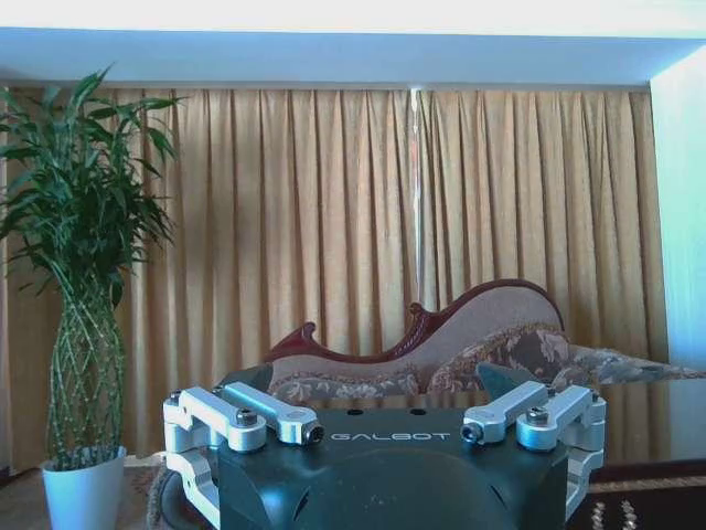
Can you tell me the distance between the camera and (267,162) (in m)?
2.78

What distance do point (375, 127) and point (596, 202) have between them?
1.61m

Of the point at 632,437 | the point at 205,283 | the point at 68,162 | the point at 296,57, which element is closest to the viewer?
the point at 632,437

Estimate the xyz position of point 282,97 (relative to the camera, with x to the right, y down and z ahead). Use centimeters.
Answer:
(-46.3, -111.8, 279.7)

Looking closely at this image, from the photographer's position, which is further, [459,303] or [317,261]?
[317,261]

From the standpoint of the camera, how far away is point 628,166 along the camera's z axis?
299.8 cm

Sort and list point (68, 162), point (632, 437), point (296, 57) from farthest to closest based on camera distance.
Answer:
1. point (296, 57)
2. point (68, 162)
3. point (632, 437)

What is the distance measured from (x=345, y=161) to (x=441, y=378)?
1.53 meters

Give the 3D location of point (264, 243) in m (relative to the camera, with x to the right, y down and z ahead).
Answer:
(-0.574, -0.174, 2.762)

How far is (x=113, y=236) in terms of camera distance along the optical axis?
6.481 ft

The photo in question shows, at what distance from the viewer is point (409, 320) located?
2790 mm

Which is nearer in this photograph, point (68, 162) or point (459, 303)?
point (68, 162)

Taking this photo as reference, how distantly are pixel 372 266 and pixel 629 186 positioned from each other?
1884 millimetres

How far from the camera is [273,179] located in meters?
2.78

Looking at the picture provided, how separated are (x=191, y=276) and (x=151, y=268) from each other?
0.794ft

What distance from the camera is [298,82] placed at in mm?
2734

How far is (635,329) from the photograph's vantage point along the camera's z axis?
294.0 centimetres

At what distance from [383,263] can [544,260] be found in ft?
3.63

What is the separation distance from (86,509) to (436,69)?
110.21 inches

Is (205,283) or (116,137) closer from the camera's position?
(116,137)

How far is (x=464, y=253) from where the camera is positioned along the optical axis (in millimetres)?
2910

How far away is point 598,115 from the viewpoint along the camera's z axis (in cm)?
302.3

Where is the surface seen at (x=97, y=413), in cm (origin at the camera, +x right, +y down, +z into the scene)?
(-121.6, 67.5, 204.1)
